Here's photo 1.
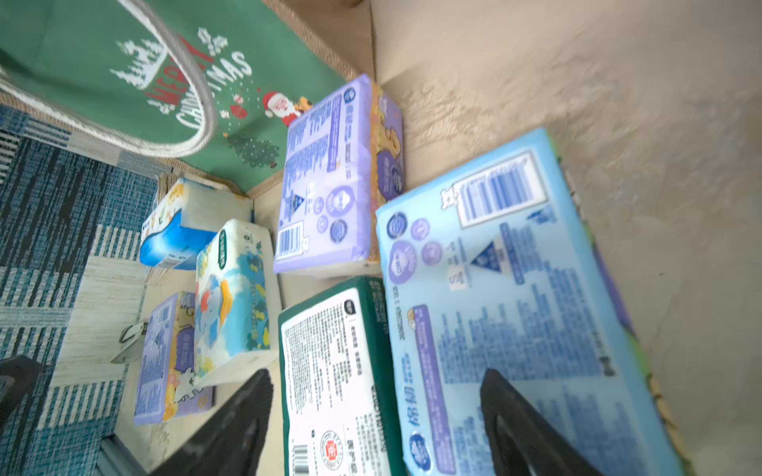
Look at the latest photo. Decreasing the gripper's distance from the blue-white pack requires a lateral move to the right.
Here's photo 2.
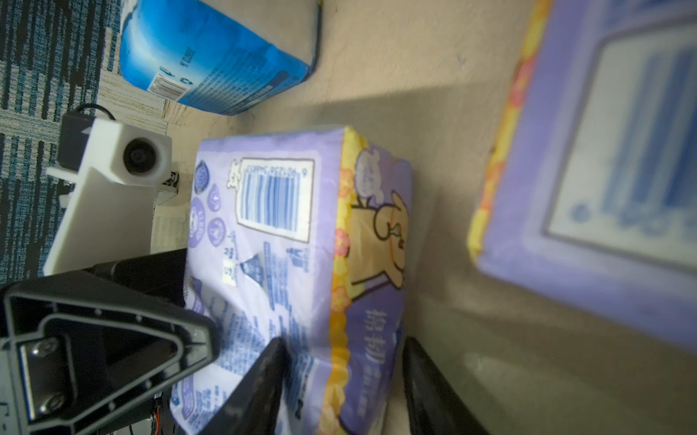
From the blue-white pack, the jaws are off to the right as seen in the photo.
